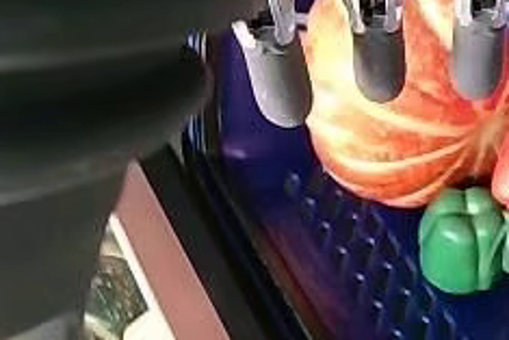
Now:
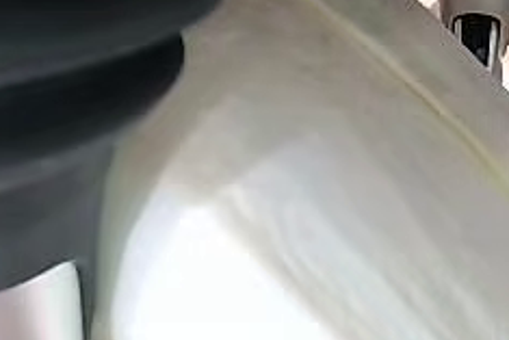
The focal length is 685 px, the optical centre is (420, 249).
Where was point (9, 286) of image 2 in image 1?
on the gripper
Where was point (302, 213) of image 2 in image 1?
out of view
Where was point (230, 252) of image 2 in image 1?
out of view
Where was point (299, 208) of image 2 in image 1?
out of view
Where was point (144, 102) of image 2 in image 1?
on the gripper
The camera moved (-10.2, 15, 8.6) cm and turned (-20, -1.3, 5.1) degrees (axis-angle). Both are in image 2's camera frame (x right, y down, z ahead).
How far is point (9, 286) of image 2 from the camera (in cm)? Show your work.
Same point in image 1: it moves with the camera, so can't triangulate
Depth by eye ≈ 6.8 cm
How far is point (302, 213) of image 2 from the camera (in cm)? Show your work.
Same point in image 1: out of view, so can't triangulate
Depth by eye ≈ 7.7 cm
